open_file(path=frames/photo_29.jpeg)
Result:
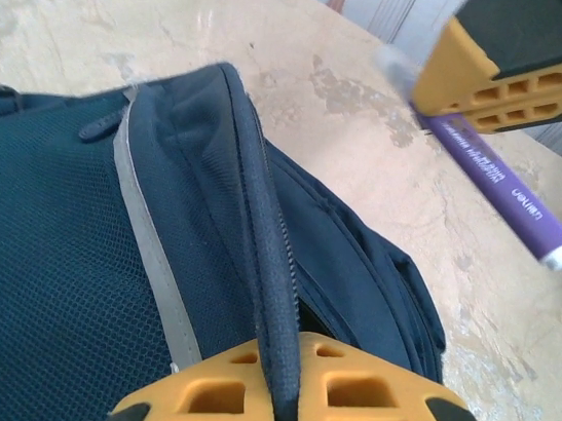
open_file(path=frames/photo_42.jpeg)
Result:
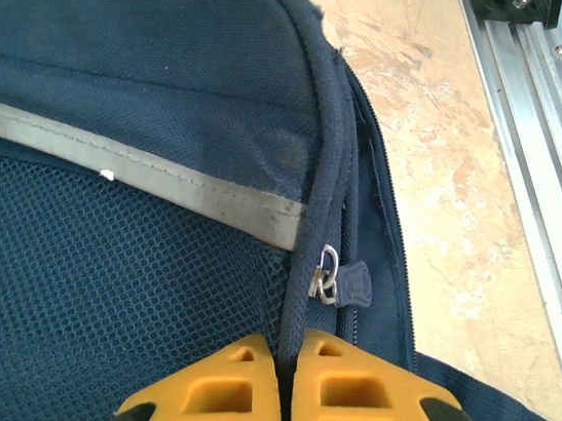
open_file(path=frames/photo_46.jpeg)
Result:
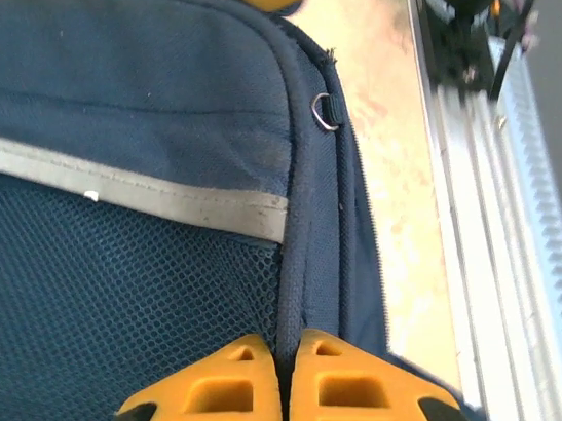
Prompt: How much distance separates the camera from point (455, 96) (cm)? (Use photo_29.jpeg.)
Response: Roughly 17cm.

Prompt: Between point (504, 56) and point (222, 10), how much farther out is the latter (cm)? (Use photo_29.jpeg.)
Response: 37cm, approximately.

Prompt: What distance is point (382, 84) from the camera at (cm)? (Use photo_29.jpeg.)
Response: It's 53cm away.

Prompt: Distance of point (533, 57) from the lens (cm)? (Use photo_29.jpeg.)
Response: About 15cm.

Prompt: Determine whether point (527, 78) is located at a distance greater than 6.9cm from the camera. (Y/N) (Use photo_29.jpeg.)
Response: Y

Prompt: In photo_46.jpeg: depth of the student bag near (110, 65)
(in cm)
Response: Roughly 11cm.

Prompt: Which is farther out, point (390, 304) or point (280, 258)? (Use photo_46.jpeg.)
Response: Point (390, 304) is the more distant one.

